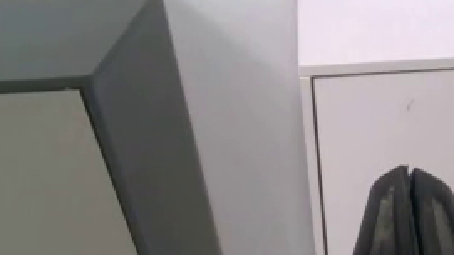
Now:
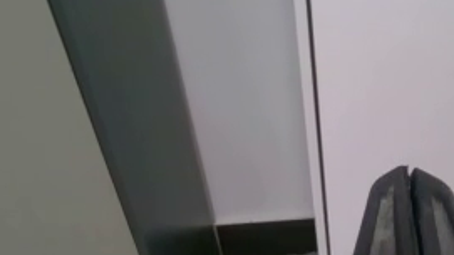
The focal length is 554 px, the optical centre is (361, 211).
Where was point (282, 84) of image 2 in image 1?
[300, 249]
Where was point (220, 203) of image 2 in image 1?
out of view
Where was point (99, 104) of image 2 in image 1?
out of view
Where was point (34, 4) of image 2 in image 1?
out of view
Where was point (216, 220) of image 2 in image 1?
out of view
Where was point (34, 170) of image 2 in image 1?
out of view
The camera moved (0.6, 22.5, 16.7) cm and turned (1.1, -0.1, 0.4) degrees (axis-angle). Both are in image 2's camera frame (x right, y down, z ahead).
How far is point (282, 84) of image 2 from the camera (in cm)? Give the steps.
Same point in image 1: (300, 249)
Lens distortion: small
Without the rotation = (300, 249) rotated by (-1.1, 0.1, -0.4) degrees = (301, 260)
Disparity in y = 260 − 84 = 176 px
Pixels from centre = 260 − 211 = 49 px
Depth = (focal length × move down − pixels from centre × move ahead) ÷ disparity = (554 × 22.5 − 49 × 16.7) ÷ 176 = (12465 − 818.3) ÷ 176 = 11646.7 ÷ 176 = 66.2 cm
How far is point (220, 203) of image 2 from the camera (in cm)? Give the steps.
Same point in image 1: out of view, so can't triangulate
Estimated depth ≈ 76.1 cm
